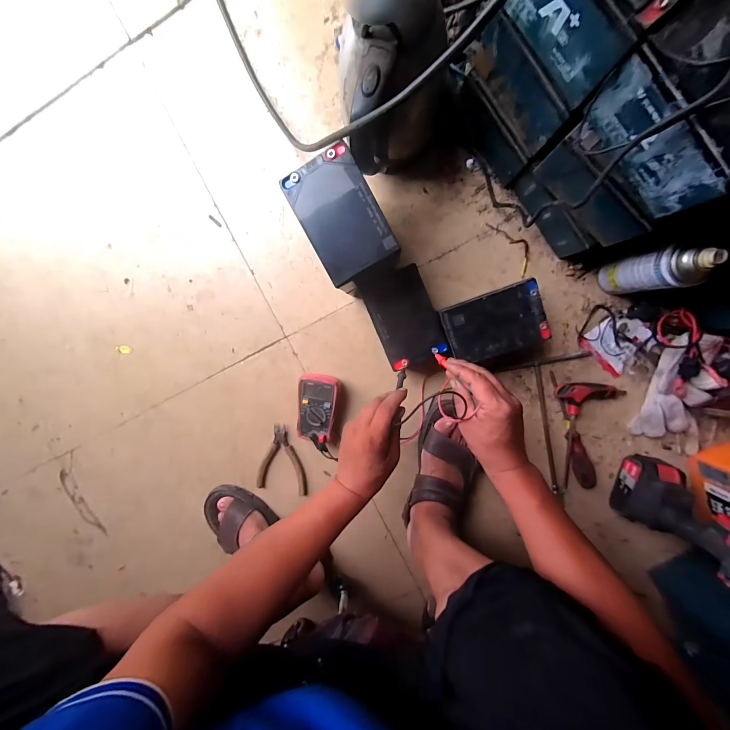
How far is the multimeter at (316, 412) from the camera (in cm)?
62.1
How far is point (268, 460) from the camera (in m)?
0.66
